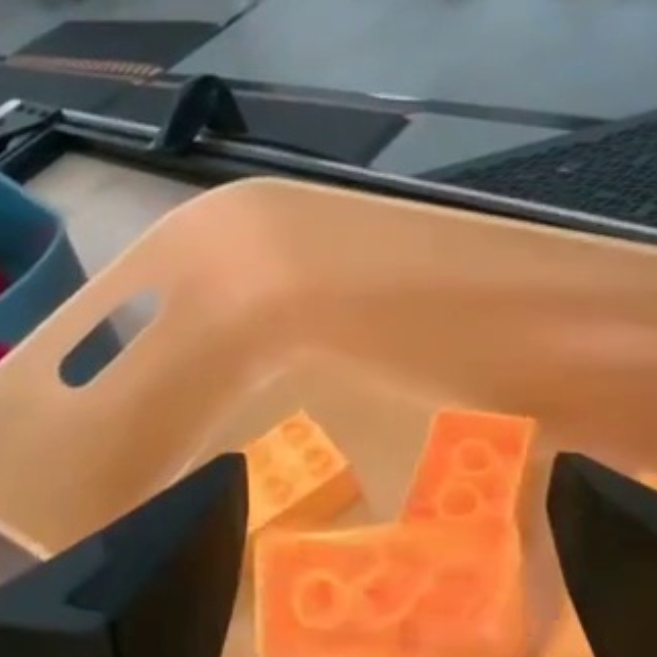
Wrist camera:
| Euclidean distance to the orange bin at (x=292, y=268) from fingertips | 6.0 inches |
